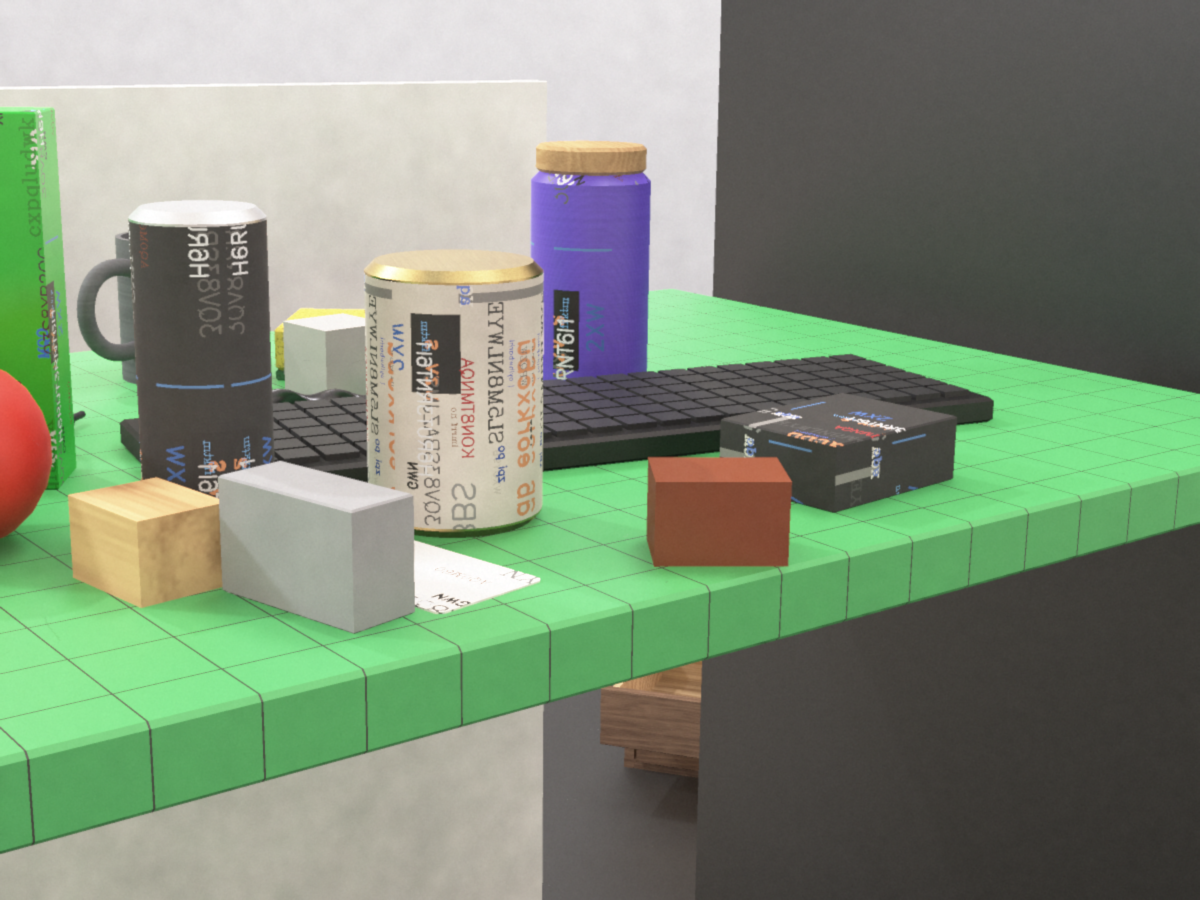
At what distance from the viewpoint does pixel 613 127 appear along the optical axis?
142.95 inches

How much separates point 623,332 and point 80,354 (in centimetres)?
35.3

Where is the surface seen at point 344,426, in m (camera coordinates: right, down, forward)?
(-0.122, -0.011, 0.831)

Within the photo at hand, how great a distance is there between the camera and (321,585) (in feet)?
1.993

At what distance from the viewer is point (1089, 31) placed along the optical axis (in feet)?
3.612

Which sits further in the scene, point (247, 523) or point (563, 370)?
point (563, 370)

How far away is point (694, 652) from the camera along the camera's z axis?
0.659m

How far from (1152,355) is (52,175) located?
678 mm

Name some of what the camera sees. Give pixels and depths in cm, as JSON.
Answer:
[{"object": "jar", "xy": [592, 256], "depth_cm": 96.3}]

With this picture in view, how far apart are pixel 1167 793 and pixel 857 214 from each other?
46.1 cm

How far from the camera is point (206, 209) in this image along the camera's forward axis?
67.3cm

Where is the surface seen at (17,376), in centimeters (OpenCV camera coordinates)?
(-25.5, -3.2, 76.3)

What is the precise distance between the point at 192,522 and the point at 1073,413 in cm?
52.4

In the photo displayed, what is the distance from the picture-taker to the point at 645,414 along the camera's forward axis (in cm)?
86.9

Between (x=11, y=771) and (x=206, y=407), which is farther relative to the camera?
(x=206, y=407)

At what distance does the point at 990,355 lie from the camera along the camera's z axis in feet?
3.679

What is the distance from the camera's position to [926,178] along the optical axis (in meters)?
1.224

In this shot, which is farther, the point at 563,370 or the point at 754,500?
the point at 563,370
